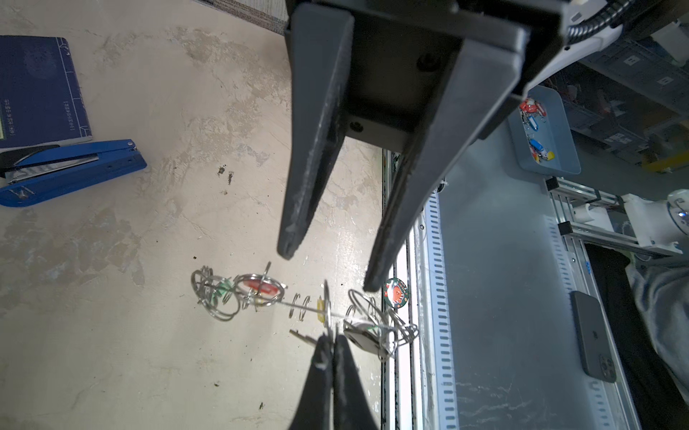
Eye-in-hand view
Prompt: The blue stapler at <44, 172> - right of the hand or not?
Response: no

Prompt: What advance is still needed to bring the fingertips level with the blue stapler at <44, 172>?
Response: 24.2 centimetres

